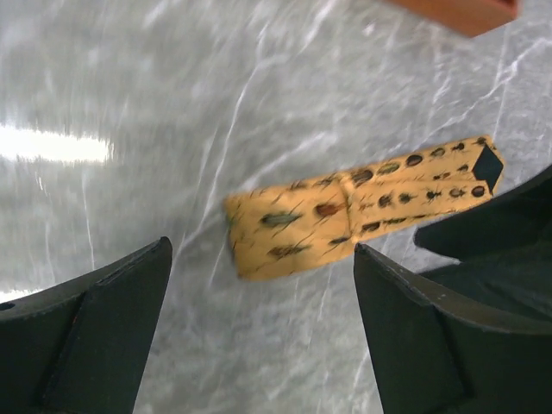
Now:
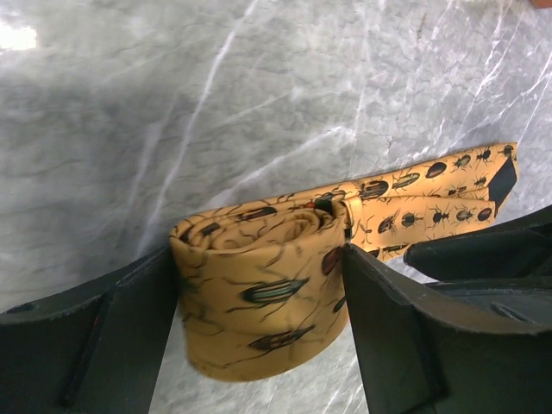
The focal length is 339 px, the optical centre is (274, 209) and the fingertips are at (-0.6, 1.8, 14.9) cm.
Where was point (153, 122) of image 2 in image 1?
[207, 138]
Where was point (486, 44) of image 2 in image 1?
[429, 68]
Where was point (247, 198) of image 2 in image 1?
[268, 182]
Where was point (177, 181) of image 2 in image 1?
[223, 171]
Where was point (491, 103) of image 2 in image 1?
[451, 108]
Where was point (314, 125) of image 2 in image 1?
[304, 134]
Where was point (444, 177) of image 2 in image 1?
[424, 165]
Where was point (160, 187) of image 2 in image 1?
[214, 175]
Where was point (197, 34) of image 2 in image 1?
[226, 89]
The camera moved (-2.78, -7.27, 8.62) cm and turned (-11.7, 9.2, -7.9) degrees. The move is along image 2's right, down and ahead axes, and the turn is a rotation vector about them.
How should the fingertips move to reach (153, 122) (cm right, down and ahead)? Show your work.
In image 1: (207, 138)
Lens distortion: small
Without the rotation = (207, 138) rotated by (11.7, -9.2, 7.9) degrees = (158, 42)
Shift in y = 42 - 122 = -80 px
Pixels from centre = 42 - 209 = -167 px
Depth = (focal length * move down - pixels from centre * move ahead) / shift = (339 * (-7.27) - (-167) * 8.62) / (-80) = (-2464.53 - (-1439.54)) / (-80) = -1024.99 / (-80) = 12.8 cm
Right of the camera = (x - centre x) * depth / focal length = (153 - 274) * 12.8 / 339 = -4.6 cm
Down from the camera = (y - centre y) * depth / focal length = (122 - 209) * 12.8 / 339 = -3.3 cm
Offset = (right, down, depth) - fingertips = (-4.6, -3.3, 12.8) - (-0.6, 1.8, 14.9) = (-4.0, -5.1, -2.1) cm
Would the fingertips close on that exact spot? no
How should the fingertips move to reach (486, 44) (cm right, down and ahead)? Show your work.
In image 1: (429, 68)
Lens distortion: small
Without the rotation = (429, 68) rotated by (11.7, -9.2, 7.9) degrees = (402, 12)
Shift in x = 402 - 486 = -84 px
Pixels from centre = 402 - 274 = 128 px
Depth = (focal length * move right - pixels from centre * move ahead) / shift = (339 * (-2.78) - 128 * 8.62) / (-84) = (-942.42 - 1103.36) / (-84) = -2045.78 / (-84) = 24.4 cm
Right of the camera ≈ 15.5 cm
Down from the camera ≈ -12.0 cm
Offset = (right, down, depth) - fingertips = (15.5, -12.0, 24.4) - (-0.6, 1.8, 14.9) = (16.1, -13.8, 9.5) cm
Would the fingertips close on that exact spot? no
